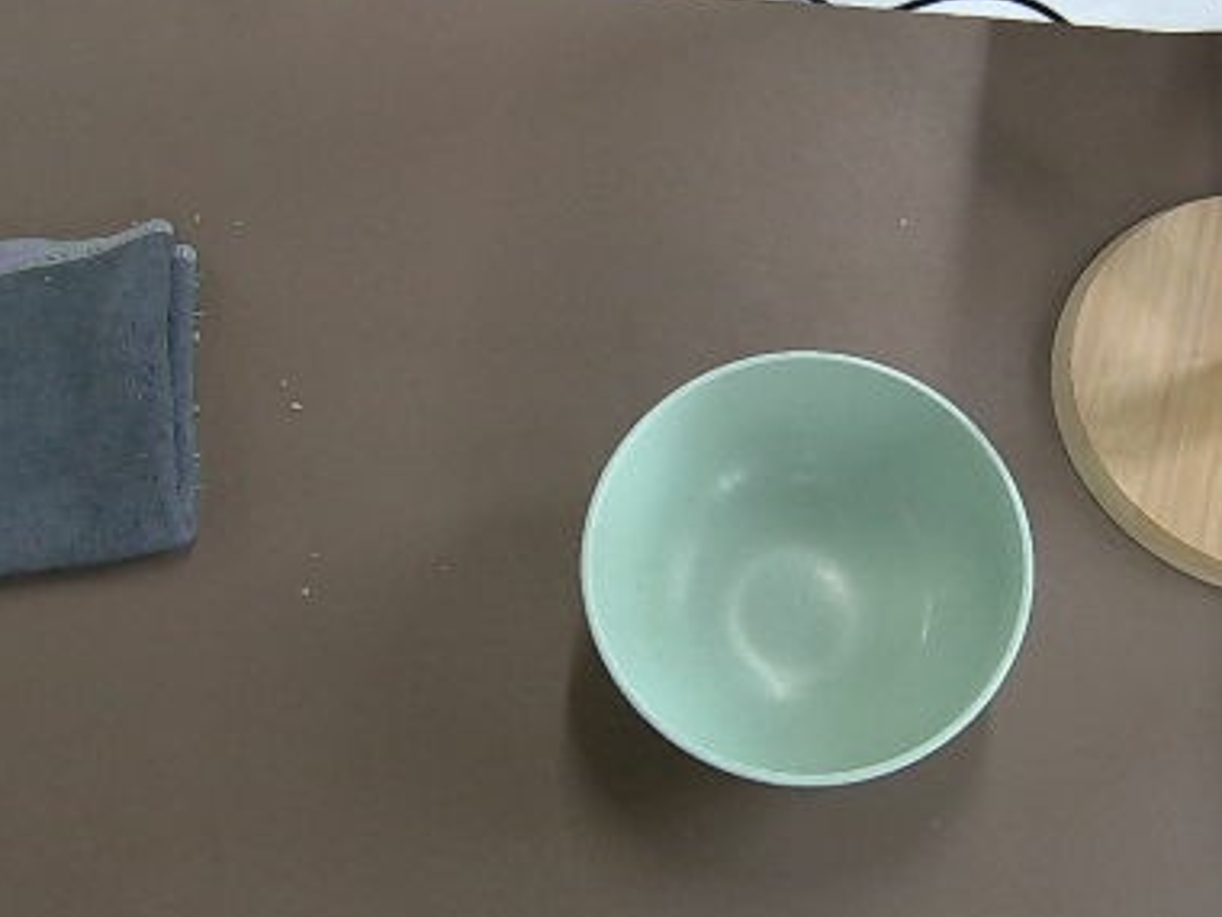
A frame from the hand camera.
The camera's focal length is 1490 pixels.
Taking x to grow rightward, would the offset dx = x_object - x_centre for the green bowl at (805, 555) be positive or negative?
positive

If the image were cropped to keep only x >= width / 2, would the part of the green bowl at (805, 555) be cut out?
no

